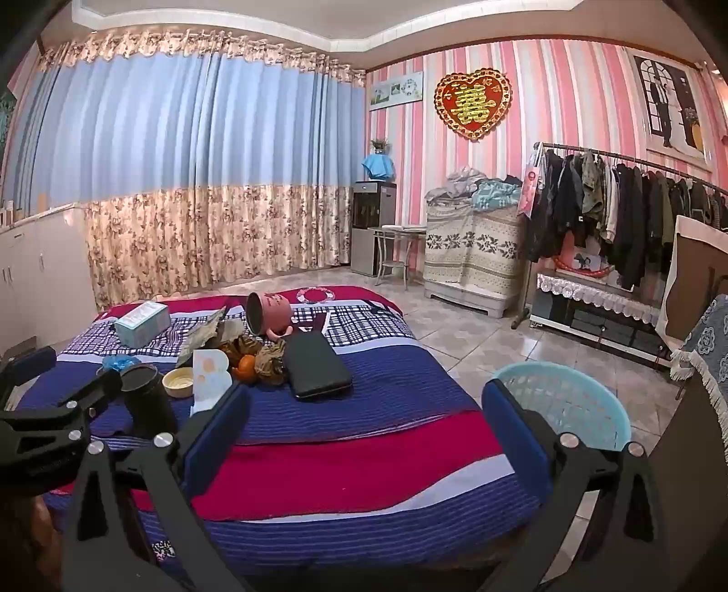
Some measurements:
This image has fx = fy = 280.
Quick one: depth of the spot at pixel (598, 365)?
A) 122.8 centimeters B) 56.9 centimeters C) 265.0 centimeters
A) 122.8 centimeters
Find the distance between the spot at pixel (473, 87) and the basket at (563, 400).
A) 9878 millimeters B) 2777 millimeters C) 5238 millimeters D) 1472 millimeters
B) 2777 millimeters
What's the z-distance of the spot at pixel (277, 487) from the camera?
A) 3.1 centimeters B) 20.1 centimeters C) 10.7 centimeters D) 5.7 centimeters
B) 20.1 centimeters
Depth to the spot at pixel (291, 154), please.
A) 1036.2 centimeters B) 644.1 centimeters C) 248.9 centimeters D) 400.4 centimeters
C) 248.9 centimeters
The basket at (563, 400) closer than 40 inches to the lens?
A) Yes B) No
A) Yes
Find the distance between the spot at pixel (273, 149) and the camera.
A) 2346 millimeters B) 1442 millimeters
A) 2346 millimeters
